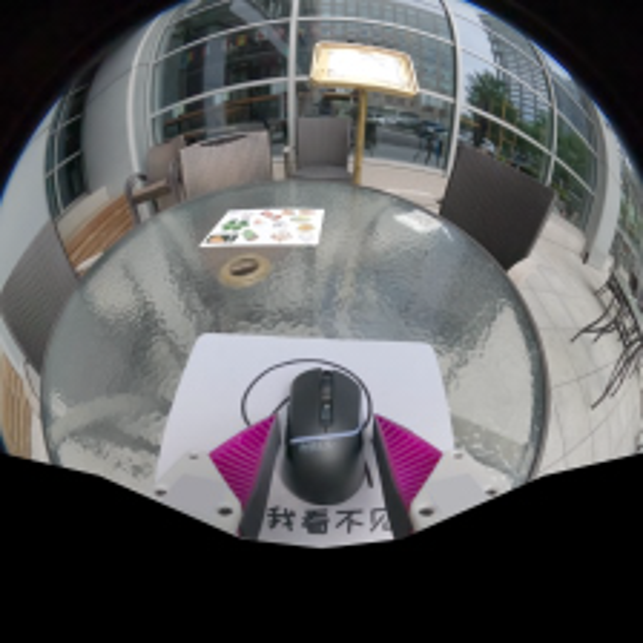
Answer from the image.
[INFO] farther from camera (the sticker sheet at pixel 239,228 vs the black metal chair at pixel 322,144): the black metal chair
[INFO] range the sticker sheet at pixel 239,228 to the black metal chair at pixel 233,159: 94.2 cm
